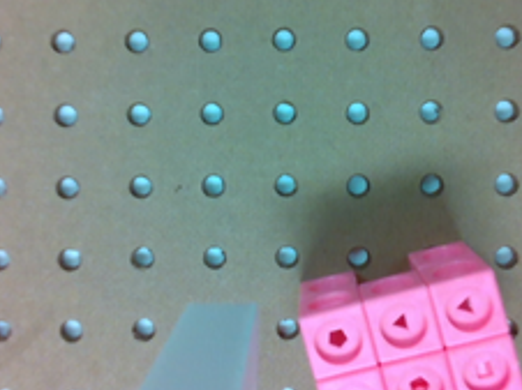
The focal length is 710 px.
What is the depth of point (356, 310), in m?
0.207
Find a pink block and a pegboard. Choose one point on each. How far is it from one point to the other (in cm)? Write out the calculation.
Pink block: pixel (333, 321), depth ≈ 20.8 cm
Pegboard: pixel (65, 91), depth ≈ 24.5 cm
Offset across the image ≈ 11.4 cm
Depth offset = 24.5 - 20.8 = 3.7 cm
Straight-line distance = √(offset across the image² + depth offset²) = √(11.4² + 3.7²) = 12.0 cm
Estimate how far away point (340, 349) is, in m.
0.208
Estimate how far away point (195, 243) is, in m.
0.247
